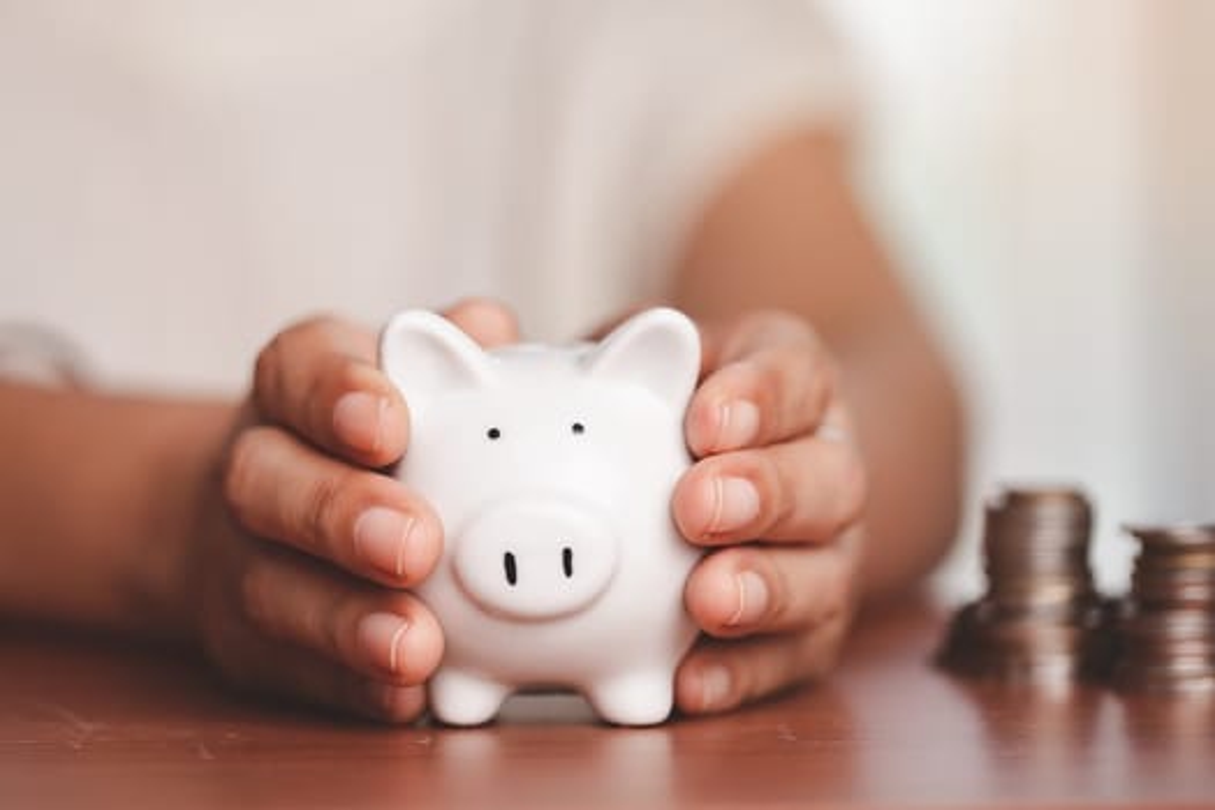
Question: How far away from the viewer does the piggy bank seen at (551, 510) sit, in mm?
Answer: 599 mm

